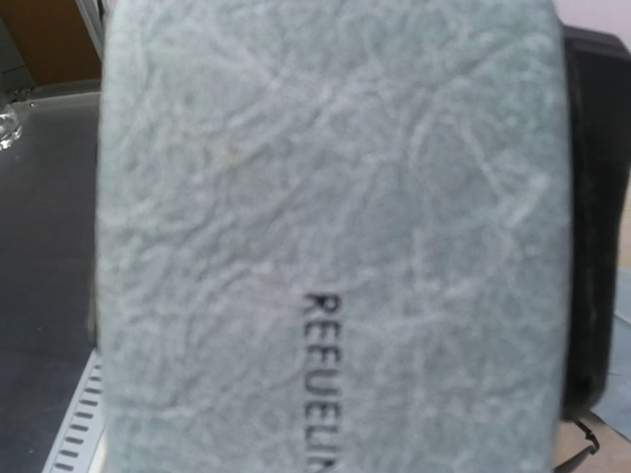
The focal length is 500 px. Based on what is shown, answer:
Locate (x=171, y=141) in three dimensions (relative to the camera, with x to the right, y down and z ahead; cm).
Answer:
(-2.0, -1.4, 7.0)

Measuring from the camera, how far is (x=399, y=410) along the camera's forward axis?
0.07m

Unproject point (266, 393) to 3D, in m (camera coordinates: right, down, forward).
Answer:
(-0.006, 0.022, 0.068)

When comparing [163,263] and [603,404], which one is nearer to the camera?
[163,263]

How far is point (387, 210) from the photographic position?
0.07m

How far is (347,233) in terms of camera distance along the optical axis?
6.6 cm

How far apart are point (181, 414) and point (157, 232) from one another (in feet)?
0.09

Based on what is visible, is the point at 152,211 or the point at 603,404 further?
the point at 603,404

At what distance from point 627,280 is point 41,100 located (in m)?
0.87

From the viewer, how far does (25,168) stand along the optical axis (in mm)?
640

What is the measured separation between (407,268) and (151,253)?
35mm

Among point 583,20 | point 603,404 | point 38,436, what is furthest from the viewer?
point 583,20

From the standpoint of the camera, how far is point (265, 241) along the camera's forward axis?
0.07 m

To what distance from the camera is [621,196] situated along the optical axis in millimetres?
87

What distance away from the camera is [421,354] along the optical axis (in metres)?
0.07

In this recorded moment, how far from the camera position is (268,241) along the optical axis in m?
0.07

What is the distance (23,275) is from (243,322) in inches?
20.51

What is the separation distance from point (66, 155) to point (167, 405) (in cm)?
66.4

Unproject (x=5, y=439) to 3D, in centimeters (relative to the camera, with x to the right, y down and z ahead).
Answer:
(-25.3, 16.7, 36.2)

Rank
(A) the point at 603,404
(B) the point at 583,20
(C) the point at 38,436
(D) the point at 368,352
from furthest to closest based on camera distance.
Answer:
(B) the point at 583,20 → (C) the point at 38,436 → (A) the point at 603,404 → (D) the point at 368,352

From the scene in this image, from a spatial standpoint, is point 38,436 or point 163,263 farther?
point 38,436

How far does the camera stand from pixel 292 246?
6.7 centimetres

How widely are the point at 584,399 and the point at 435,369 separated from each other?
0.03 meters
